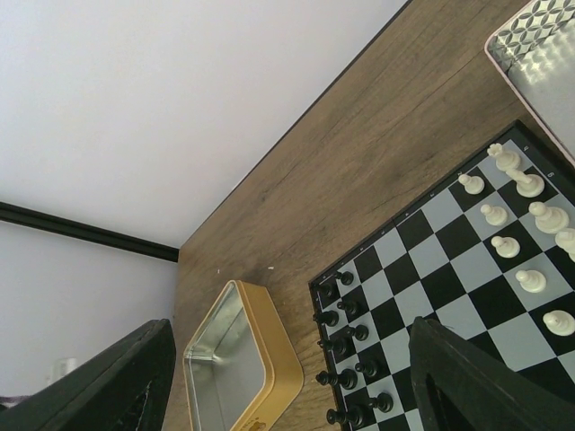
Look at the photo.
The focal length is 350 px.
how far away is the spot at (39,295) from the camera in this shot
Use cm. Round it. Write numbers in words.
Seventy-three centimetres
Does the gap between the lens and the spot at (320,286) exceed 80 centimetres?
No
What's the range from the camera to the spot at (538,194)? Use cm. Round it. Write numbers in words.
Twenty-six centimetres
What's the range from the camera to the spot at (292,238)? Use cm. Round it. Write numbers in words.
Fifty-three centimetres
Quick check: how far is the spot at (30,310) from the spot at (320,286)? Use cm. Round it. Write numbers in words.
Sixty-four centimetres
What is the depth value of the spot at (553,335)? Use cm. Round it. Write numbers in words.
Twenty-three centimetres
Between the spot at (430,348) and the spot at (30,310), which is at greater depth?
The spot at (30,310)
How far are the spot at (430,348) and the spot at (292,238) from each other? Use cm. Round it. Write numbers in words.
Forty-five centimetres
